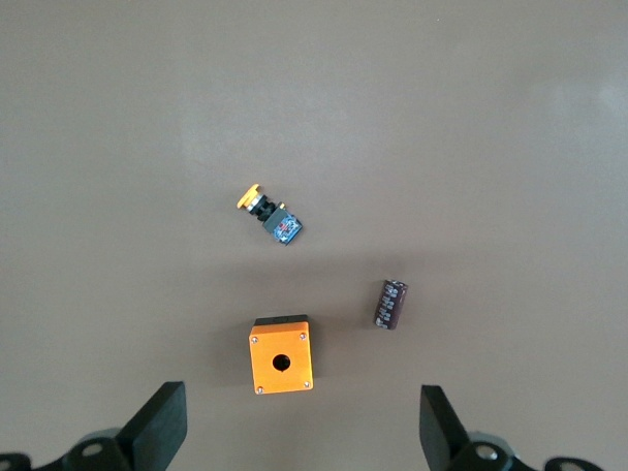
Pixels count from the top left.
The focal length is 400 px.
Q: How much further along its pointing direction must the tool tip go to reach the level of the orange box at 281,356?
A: 32.5 centimeters
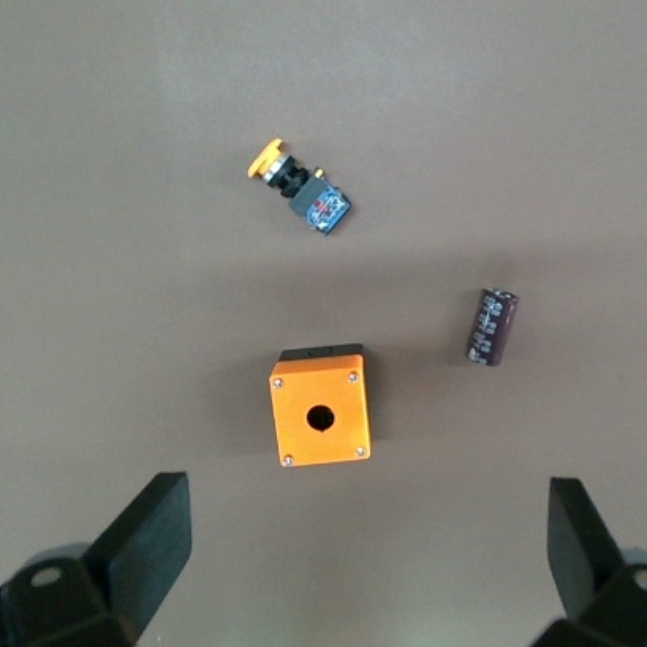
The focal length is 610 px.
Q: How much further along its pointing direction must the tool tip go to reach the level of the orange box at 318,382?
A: 30.5 centimeters
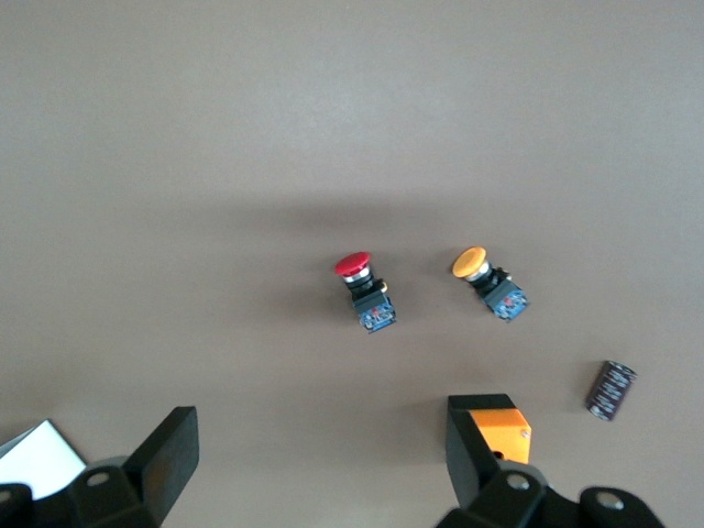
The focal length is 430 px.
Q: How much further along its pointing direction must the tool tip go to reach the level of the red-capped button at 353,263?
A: 26.8 centimeters
